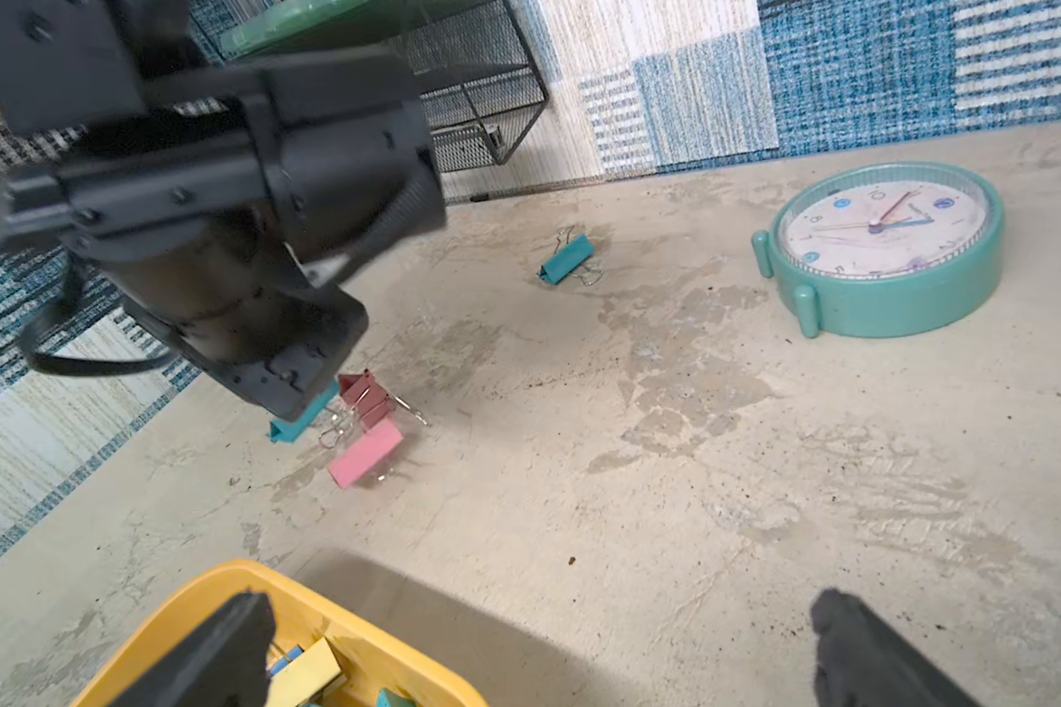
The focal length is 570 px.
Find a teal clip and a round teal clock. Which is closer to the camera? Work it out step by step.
Teal clip: at (581, 248), depth ≈ 53.2 cm
Round teal clock: at (881, 252), depth ≈ 34.3 cm
Depths: 34.3 < 53.2
Closer to the camera: round teal clock
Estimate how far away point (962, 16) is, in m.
0.446
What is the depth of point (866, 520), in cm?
26.3
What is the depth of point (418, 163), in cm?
22.0
